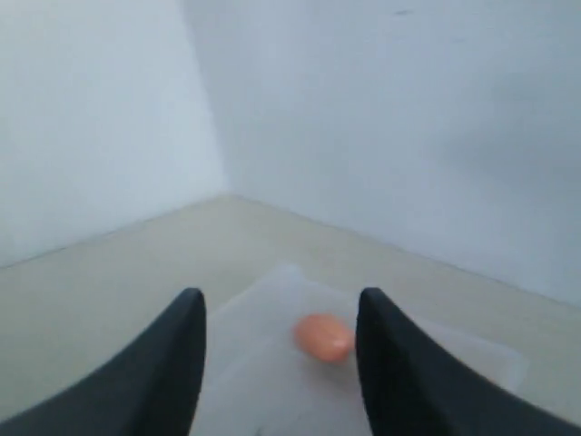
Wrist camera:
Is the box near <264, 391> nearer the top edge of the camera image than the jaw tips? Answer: no
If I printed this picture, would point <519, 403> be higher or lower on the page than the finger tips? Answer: lower
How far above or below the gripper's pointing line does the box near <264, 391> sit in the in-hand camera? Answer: 22.9cm down
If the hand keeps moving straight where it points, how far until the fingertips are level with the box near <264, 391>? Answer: around 21.6cm
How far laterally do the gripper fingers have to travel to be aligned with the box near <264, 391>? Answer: 1.9cm to the left
